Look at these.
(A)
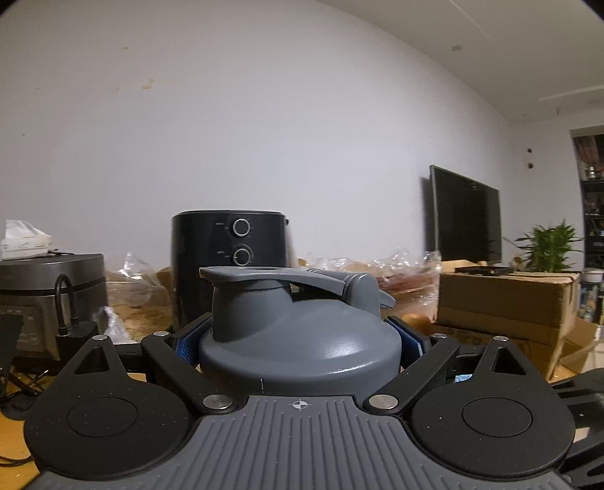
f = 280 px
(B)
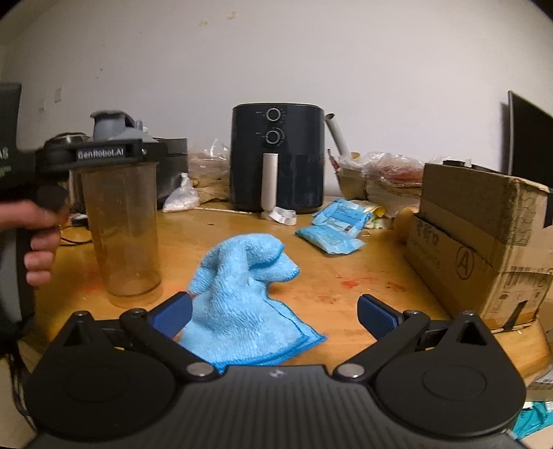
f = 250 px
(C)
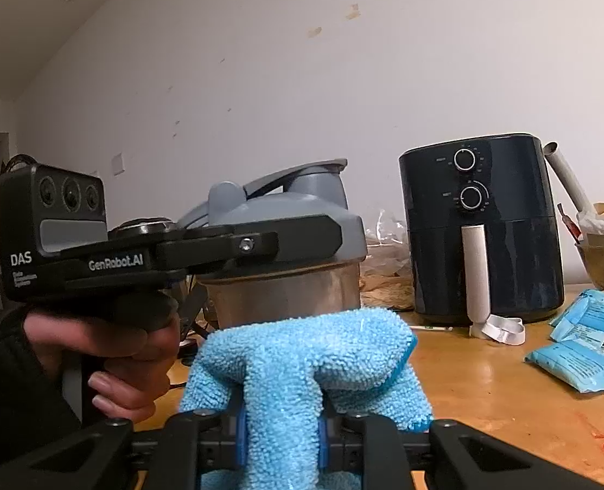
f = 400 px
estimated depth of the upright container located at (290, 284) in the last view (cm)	19.6
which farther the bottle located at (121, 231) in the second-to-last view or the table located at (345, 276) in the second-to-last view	table
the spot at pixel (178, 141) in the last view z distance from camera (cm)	148.1
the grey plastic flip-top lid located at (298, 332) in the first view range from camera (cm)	9.2
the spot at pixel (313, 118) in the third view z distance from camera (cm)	118.7
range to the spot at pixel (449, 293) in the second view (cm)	25.2
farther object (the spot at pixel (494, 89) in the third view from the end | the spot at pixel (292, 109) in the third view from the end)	spot at pixel (494, 89) in the third view from the end
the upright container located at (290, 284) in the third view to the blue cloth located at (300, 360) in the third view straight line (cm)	9.6
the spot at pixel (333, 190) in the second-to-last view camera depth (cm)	104.0
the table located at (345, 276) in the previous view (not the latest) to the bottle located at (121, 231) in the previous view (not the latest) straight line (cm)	28.7
